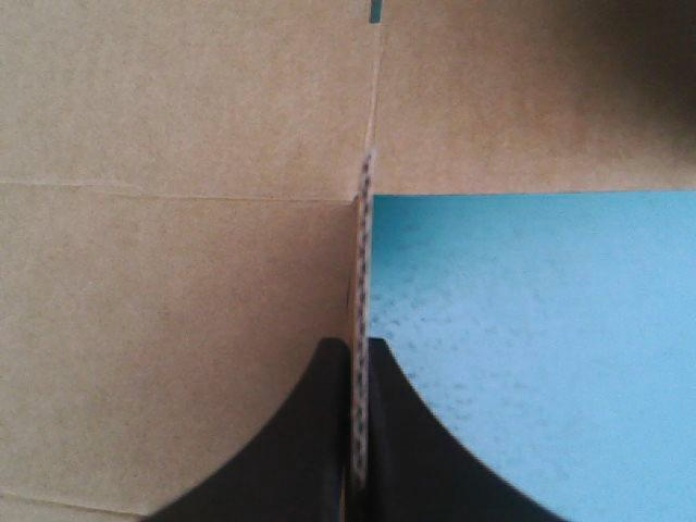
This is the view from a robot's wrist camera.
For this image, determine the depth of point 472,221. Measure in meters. roughly 0.283 meters
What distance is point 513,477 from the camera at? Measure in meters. roughly 0.263 meters
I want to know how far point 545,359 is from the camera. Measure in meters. roughly 0.276 meters
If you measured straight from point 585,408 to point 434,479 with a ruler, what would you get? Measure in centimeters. roughly 24.1 centimeters
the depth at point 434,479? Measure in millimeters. roughly 69 millimeters
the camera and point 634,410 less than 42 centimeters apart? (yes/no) yes
